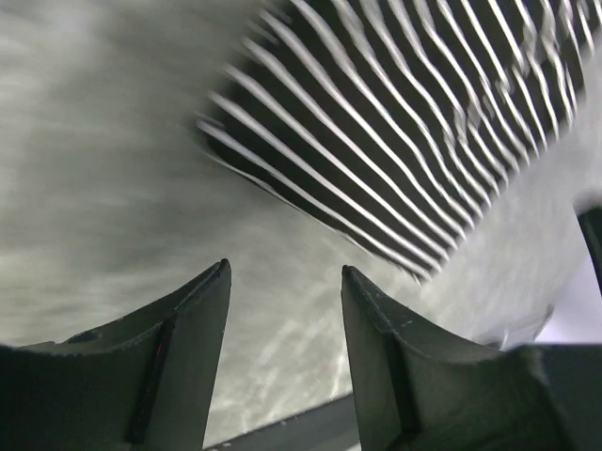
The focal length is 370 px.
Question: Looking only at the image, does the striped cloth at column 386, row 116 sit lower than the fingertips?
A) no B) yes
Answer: A

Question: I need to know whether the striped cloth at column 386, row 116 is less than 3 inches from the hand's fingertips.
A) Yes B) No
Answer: B

